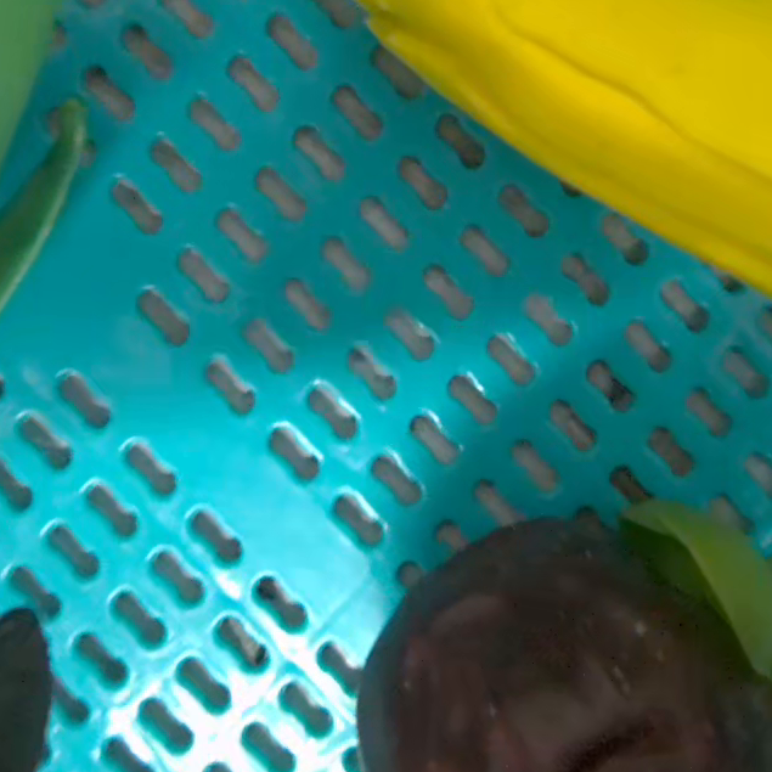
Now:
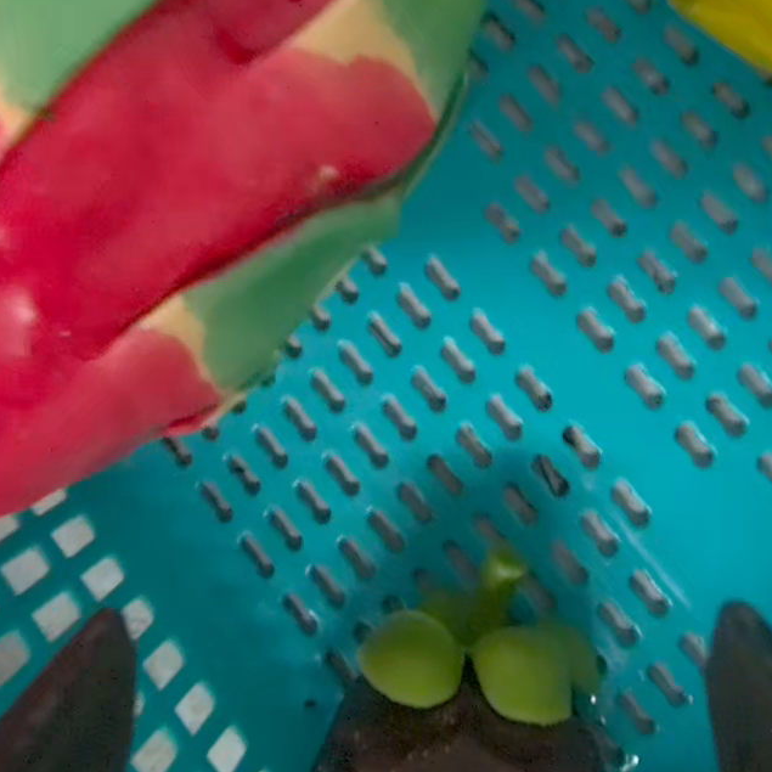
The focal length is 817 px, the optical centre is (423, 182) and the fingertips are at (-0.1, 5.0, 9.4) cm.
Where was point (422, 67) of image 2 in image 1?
out of view
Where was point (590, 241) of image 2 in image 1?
[284, 337]
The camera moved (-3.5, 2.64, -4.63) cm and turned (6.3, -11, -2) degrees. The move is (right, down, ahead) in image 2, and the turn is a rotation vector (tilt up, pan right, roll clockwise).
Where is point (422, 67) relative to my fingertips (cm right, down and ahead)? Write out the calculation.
Match in image 1: out of view, so can't triangulate
Depth by eye ~ 13.1 cm
Right of the camera = (x - centre x) * depth / focal length = (422 - 423) * 13.1 / 817 = 0.0 cm
Down from the camera = (y - centre y) * depth / focal length = (67 - 182) * 13.1 / 817 = -1.8 cm
Offset = (right, down, depth) - fingertips = (0.0, -1.8, 13.1) - (-0.1, 5.0, 9.4) = (0.1, -6.8, 3.7) cm
Between the fingers? no
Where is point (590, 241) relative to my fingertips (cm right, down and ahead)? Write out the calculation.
Match in image 1: (284, 337)
Lens distortion: small
Without the rotation = (284, 337) rotated by (-6.3, 11, 2) degrees = (434, 427)
Shift in y = 427 - 241 = 186 px
Pixels from centre = 427 - 182 = 245 px
Depth = (focal length * move down - pixels from centre * move ahead) / shift = (817 * 2.64 - 245 * (-4.63)) / 186 = (2156.88 - (-1134.35)) / 186 = 3291.23 / 186 = 17.7 cm
Right of the camera = (x - centre x) * depth / focal length = (590 - 423) * 17.7 / 817 = 3.6 cm
Down from the camera = (y - centre y) * depth / focal length = (241 - 182) * 17.7 / 817 = 1.3 cm
Offset = (right, down, depth) - fingertips = (3.6, 1.3, 17.7) - (-0.1, 5.0, 9.4) = (3.7, -3.7, 8.3) cm
Between the fingers? no
